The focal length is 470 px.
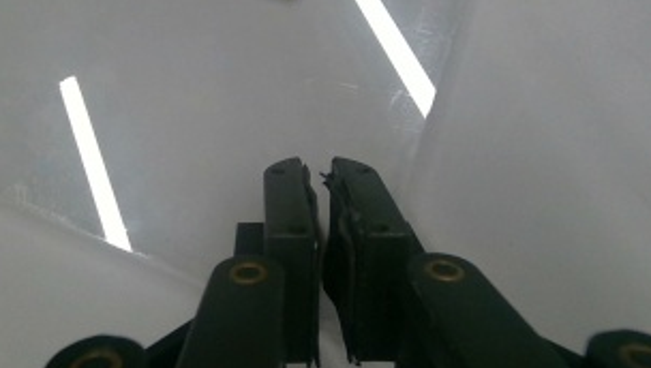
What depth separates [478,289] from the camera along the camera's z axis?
2.70 inches

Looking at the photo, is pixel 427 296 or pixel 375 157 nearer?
pixel 427 296

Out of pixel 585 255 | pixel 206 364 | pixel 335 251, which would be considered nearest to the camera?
pixel 206 364

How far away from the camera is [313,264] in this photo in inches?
3.09

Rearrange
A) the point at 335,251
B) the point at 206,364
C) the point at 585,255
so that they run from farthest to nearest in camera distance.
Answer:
the point at 585,255 > the point at 335,251 > the point at 206,364

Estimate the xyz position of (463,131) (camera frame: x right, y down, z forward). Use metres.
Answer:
(0.046, -0.018, 0.161)

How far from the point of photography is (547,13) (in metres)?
0.172

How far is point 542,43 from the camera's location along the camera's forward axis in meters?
0.169

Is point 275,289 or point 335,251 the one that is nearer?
point 275,289

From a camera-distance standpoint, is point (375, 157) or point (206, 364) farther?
point (375, 157)

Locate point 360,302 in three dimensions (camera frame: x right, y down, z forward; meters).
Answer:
(0.006, 0.020, 0.080)

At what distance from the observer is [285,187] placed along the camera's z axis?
0.094 meters

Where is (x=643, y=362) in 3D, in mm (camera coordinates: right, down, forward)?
(37, 21, 60)

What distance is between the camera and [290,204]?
0.087 meters

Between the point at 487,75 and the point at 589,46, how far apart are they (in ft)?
0.121

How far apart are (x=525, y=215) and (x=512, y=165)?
16 mm

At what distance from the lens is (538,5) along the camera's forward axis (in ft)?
0.566

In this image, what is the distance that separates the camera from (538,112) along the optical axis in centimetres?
16.3

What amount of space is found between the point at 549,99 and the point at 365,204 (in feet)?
0.353

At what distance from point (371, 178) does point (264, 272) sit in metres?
0.036

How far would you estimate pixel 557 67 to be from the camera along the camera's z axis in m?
0.167

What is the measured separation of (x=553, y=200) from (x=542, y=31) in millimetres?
61
